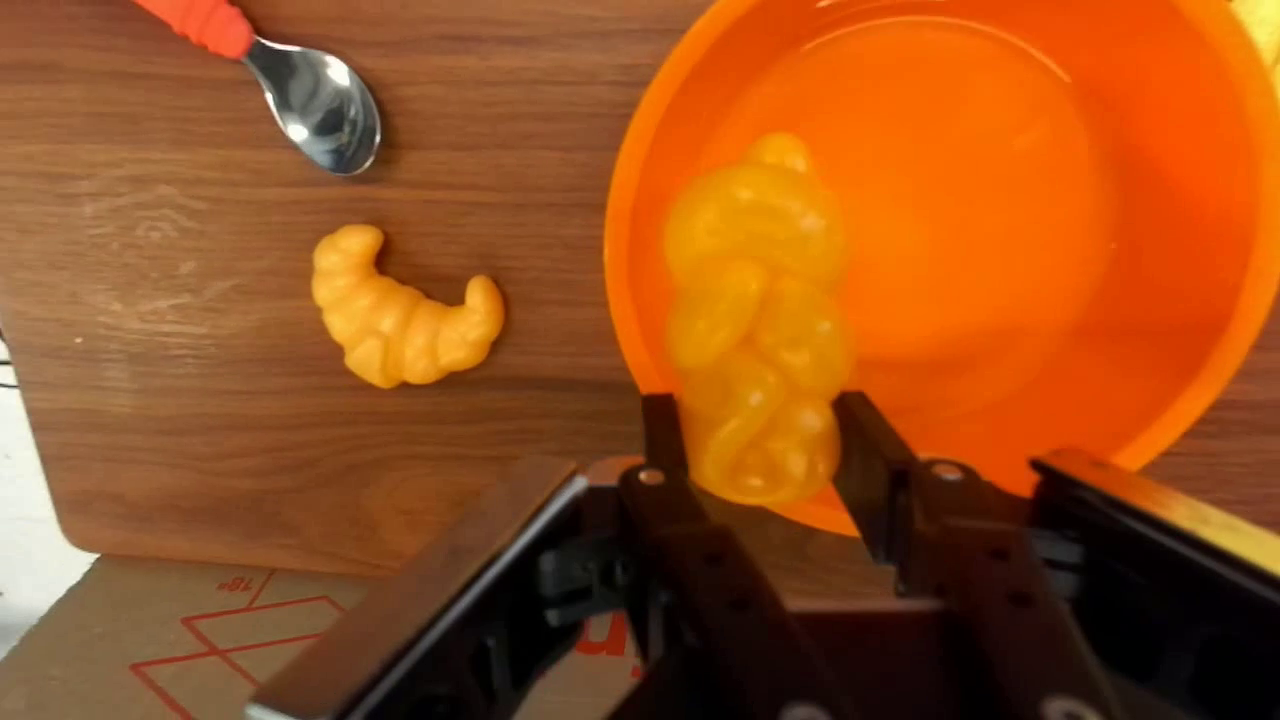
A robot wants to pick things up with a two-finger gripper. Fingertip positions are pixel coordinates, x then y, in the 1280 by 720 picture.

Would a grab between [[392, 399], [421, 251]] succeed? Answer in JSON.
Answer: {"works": true}

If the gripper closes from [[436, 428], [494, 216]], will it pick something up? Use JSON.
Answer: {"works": true}

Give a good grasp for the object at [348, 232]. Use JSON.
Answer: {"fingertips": [[382, 393], [422, 256]]}

